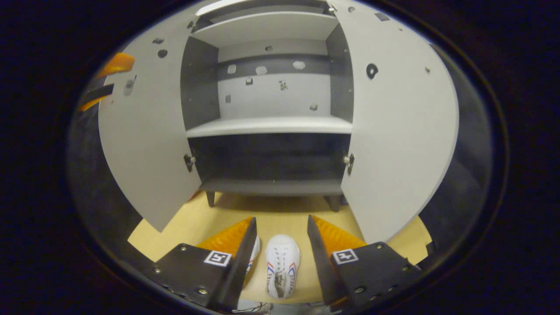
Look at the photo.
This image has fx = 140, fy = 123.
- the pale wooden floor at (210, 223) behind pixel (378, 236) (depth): 8.1 inches
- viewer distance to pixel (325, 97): 20.8 inches
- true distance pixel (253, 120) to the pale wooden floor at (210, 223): 16.8 inches
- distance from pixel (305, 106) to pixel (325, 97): 4.2 inches
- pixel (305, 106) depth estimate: 22.0 inches
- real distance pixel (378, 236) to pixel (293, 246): 7.9 inches
